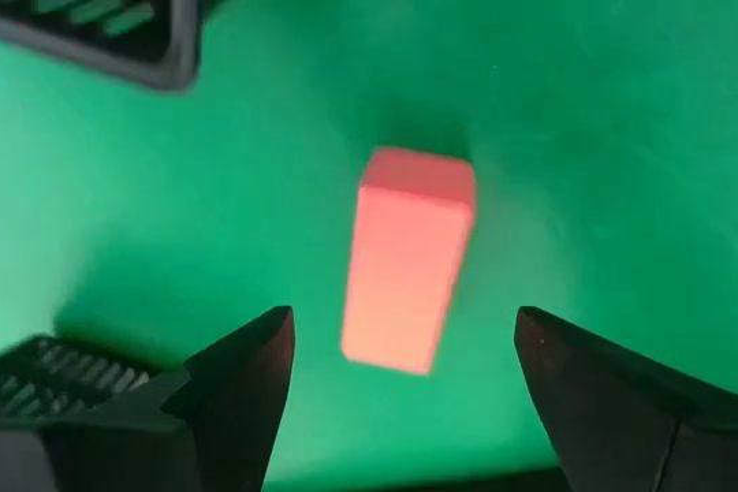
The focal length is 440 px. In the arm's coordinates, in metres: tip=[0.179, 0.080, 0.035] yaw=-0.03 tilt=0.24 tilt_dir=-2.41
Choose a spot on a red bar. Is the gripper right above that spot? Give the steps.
Red bar: at (407, 260)
Spot straight below the gripper: (421, 280)
Gap right in the image ≈ -0.004 m
Gap up in the image ≈ 0.007 m
Image right, in the arm's axes = (cos(yaw), sin(yaw)) = (cos(-0.03), sin(-0.03)) = (1.000, -0.030)
Image up, in the arm's axes = (-sin(yaw), cos(yaw)) = (0.030, 1.000)
Move = gap right · image right + gap up · image up = -0.004 · (1.000, -0.030) + 0.007 · (0.030, 1.000) = (-0.004, 0.007) m
Target = tip + move = (0.179, 0.080) + (-0.004, 0.007) = (0.175, 0.087) m
Length of the move = √((-0.004)² + 0.007²) = 0.008 m
Lined up (within 0.02 m)? 0.008 < 0.02, so yes
